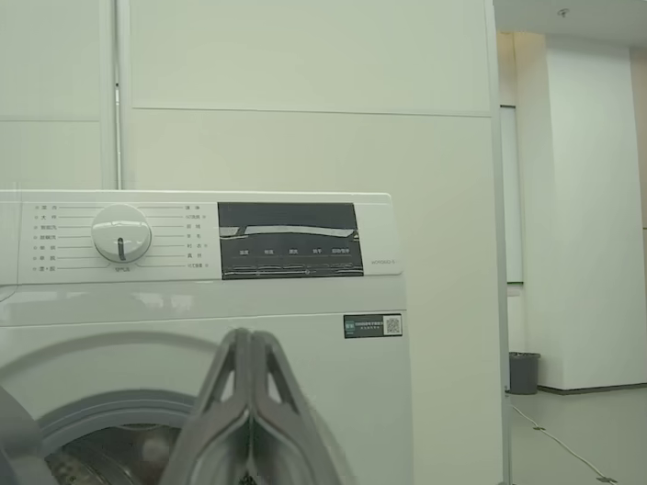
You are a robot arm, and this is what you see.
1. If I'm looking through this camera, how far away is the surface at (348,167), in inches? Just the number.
37.5
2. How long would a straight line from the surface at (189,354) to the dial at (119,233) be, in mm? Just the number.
121
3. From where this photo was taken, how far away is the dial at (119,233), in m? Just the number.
0.369
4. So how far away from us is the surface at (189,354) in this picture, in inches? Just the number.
14.7
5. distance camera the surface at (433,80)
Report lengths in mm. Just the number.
1023
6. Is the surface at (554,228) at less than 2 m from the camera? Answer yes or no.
no
